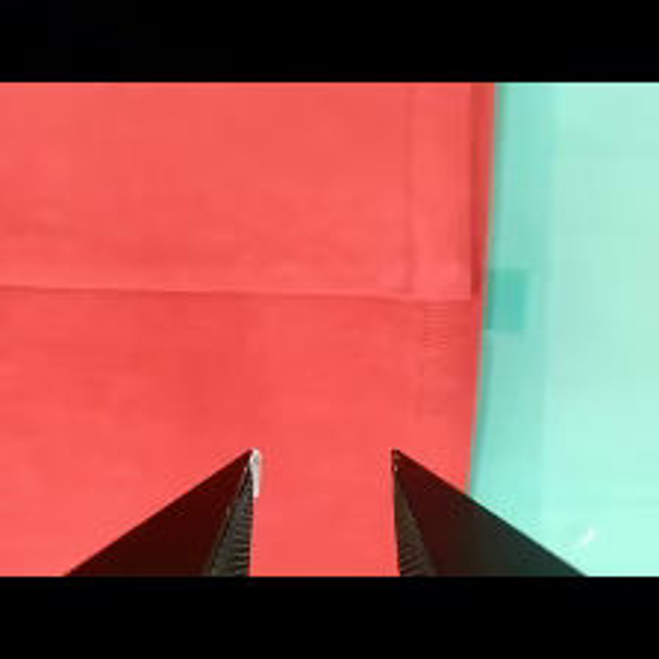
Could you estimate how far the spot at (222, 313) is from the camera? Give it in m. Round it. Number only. 0.27
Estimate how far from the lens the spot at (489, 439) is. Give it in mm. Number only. 272
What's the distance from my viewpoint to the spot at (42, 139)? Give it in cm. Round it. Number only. 26
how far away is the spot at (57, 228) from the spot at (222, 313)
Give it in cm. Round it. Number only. 7
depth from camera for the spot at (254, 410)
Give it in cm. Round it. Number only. 28
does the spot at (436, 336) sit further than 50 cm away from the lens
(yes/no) no
